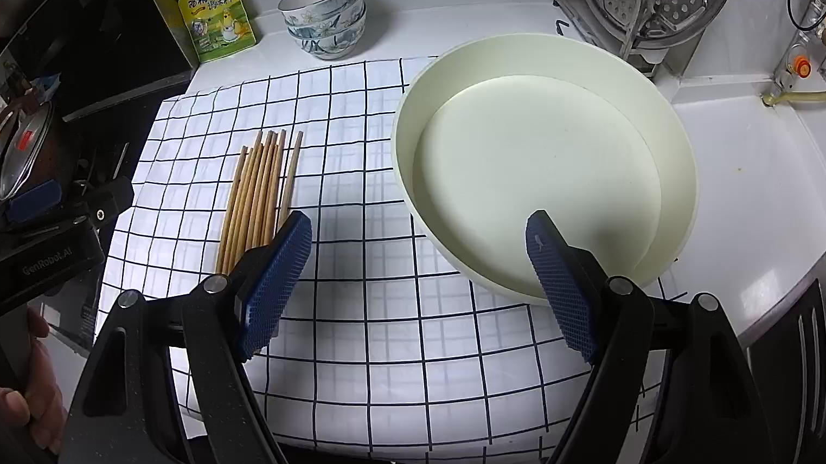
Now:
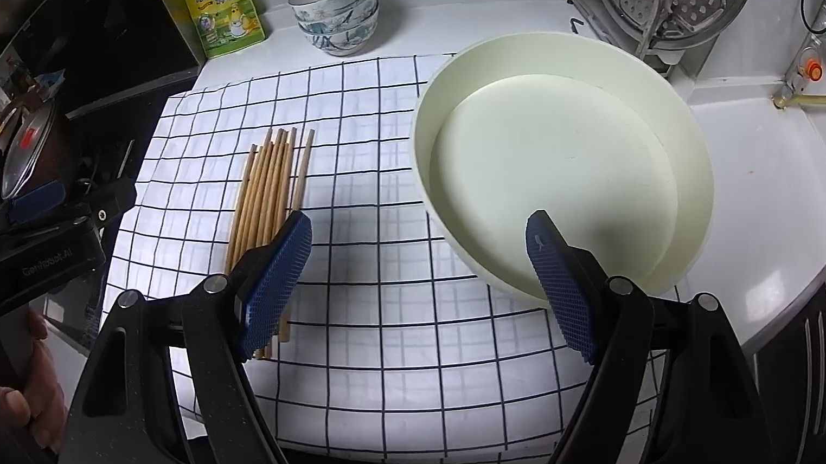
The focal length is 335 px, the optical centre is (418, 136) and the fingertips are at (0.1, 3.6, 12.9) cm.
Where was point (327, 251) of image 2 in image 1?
[314, 248]
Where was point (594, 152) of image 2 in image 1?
[577, 150]
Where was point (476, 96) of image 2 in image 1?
[460, 97]
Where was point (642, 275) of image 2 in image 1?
[630, 270]
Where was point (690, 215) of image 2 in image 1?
[673, 211]
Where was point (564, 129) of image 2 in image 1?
[548, 129]
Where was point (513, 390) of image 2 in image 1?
[497, 384]
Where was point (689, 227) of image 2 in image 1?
[672, 223]
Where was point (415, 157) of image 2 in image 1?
[396, 157]
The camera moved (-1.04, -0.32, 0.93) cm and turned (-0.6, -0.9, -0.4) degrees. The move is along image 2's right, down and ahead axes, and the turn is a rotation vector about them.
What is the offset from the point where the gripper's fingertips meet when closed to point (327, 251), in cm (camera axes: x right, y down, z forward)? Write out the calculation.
Match in image 1: (314, 248)
Lens distortion: small
Corrected for the turn = (314, 248) rotated by (0.6, 0.9, 0.4) degrees = (319, 243)
Parallax in x = 319 - 327 = -8 px, too small to triangulate
Depth ≈ 29.3 cm
Right of the camera ≈ -8.6 cm
Down from the camera ≈ 10.8 cm
Offset = (right, down, depth) - fingertips = (-8.6, 10.8, 29.3) - (0.1, 3.6, 12.9) = (-8.7, 7.2, 16.4) cm
If I closed now, would that point be between the fingertips? no
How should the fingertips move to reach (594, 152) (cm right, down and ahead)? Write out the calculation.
Match in image 1: (577, 150)
Lens distortion: too large to triangulate
Depth ≈ 30.4 cm
Right of the camera ≈ 17.7 cm
Down from the camera ≈ 1.5 cm
Offset = (right, down, depth) - fingertips = (17.7, 1.5, 30.4) - (0.1, 3.6, 12.9) = (17.6, -2.1, 17.5) cm
If I closed now, would that point be between the fingertips? no
